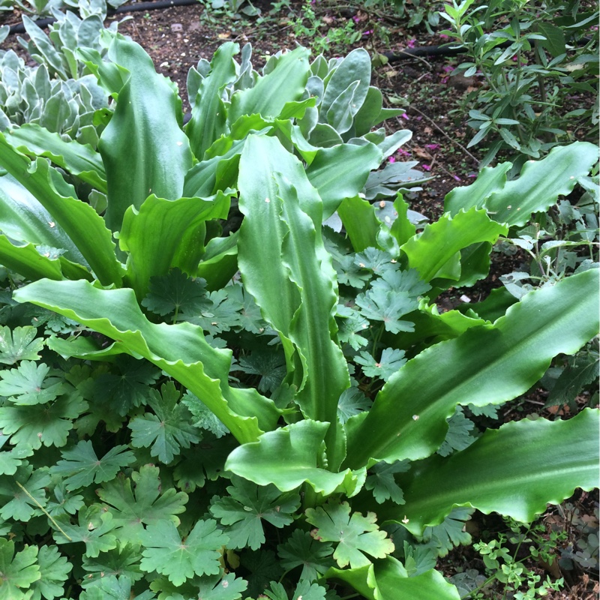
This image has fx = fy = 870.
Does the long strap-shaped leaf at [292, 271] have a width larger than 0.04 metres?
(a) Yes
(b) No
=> a
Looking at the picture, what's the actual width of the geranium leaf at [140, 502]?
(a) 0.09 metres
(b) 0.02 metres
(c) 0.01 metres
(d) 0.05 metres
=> a
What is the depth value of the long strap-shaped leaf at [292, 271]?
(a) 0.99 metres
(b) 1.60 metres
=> a
